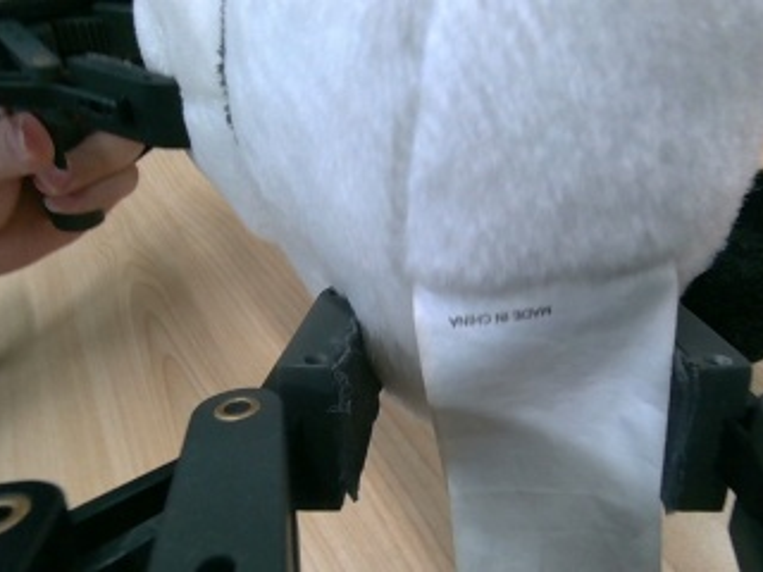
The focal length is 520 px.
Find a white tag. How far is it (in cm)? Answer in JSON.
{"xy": [544, 358], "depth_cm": 7.2}
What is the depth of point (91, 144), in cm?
21.4
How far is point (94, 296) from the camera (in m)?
0.358
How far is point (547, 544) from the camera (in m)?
0.083
